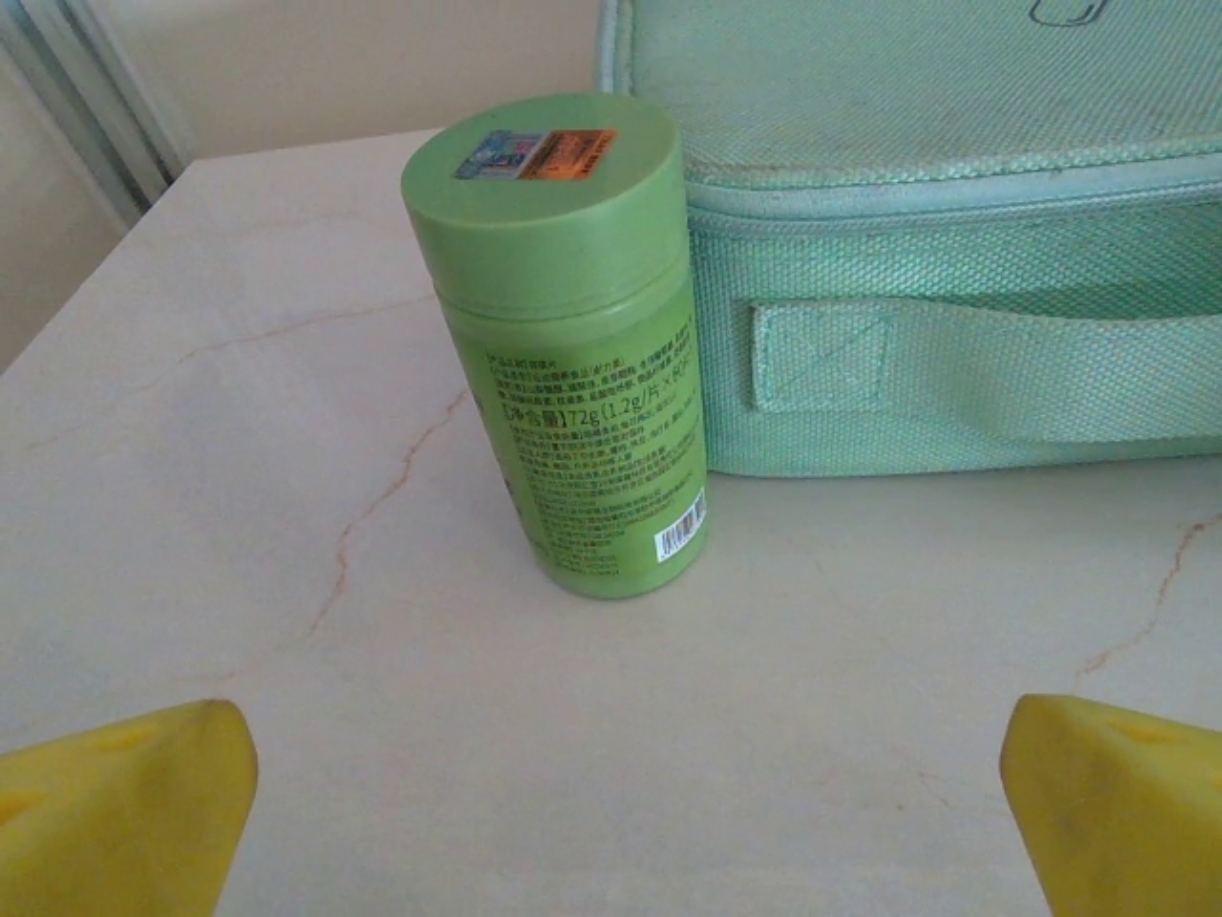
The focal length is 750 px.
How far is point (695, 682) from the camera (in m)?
0.17
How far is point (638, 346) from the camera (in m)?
0.14
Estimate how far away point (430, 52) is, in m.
0.40
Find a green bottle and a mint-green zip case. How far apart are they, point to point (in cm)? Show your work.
Green bottle: at (566, 344), depth ~ 13.4 cm
Mint-green zip case: at (955, 249), depth ~ 15.2 cm
Difference across the image ~ 8.1 cm
Depth difference = 15.2 - 13.4 = 1.8 cm
Total distance = sqrt(difference across the image**2 + depth difference**2) = sqrt(8.1**2 + 1.8**2) = 8.3 cm
